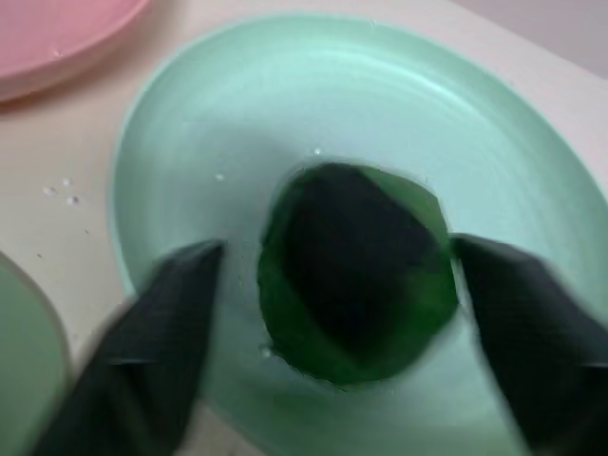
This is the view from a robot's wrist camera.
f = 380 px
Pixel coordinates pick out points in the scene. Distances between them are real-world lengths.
Question: I want to know how far the point at (418, 327) is from the point at (174, 228).
Answer: I get 0.085 meters.

Question: Which has the larger distance to the camera, the point at (538, 223) or the point at (146, 93)?
Answer: The point at (538, 223), by depth.

Question: Is distance camera to the point at (588, 243) smaller than 0.08 meters? Return a boolean.
Answer: false

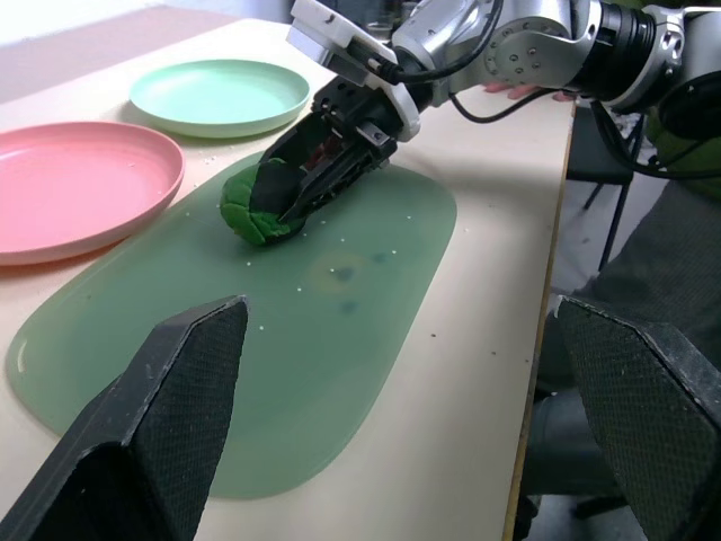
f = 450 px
Question: I want to know how far the point at (290, 440) is from the point at (462, 184).
Answer: I get 0.273 meters.

Question: Which has the larger distance to the camera, the point at (466, 293) or the point at (475, 378)?
Answer: The point at (466, 293), by depth.

Question: Is distance camera to the point at (290, 440) smaller than 0.3 meters? Return a boolean.
Answer: true

